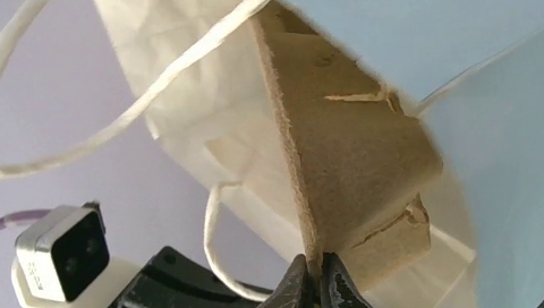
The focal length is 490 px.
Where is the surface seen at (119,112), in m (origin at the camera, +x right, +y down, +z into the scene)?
(-0.236, -0.063, 0.811)

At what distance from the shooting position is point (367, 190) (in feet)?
0.469

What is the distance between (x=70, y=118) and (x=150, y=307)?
1.907ft

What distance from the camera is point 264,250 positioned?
2.830ft

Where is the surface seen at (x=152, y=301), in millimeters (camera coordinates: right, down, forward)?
(-65, 81, 273)

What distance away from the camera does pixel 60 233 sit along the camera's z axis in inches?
10.71

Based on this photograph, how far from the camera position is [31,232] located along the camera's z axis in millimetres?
274

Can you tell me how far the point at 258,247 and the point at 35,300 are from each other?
59.7cm

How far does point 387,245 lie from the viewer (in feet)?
0.490

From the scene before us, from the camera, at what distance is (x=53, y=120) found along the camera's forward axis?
775mm

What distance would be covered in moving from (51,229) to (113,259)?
4.8cm

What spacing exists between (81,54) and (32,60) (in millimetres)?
67

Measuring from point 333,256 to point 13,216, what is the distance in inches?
28.01

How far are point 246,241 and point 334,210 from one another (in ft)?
2.399

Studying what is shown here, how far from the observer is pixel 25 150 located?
75.3 centimetres

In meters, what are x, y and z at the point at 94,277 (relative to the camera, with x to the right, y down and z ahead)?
(-0.102, 0.072, 0.293)

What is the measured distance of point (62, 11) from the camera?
2.654ft

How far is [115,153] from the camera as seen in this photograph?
801 millimetres
